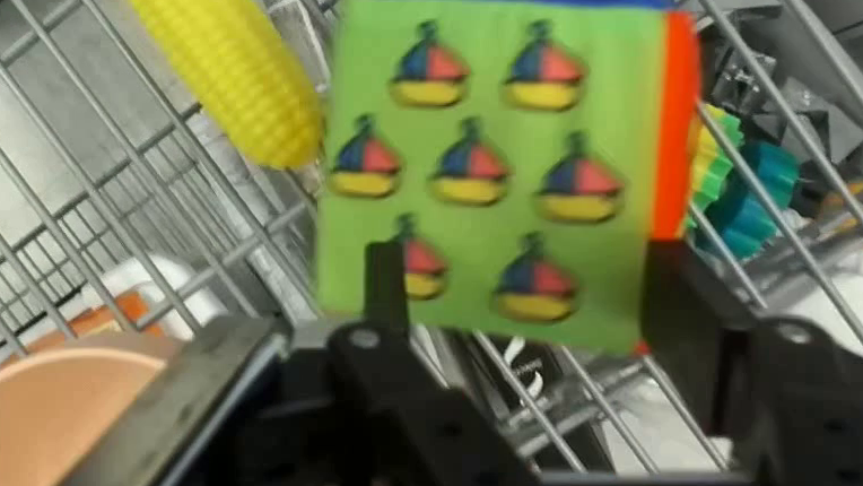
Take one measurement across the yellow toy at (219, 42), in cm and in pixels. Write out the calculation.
Physical size ~ 3.3 cm
Endpoints: (178, 73), (261, 12)
Size in pixels = sqrt((261 - 178)**2 + (73 - 12)**2) = 103 px
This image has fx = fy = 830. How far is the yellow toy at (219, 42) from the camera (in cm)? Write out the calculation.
Distance = focal length * physical size / size in pixels = 830 * 3.3 / 103 = 26.6 cm
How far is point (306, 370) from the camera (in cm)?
12.0
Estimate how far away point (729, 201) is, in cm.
65.8
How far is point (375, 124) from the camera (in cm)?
18.0
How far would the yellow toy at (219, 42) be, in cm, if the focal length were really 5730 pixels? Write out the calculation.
Distance = focal length * physical size / size in pixels = 5730 * 3.3 / 103 = 183.6 cm
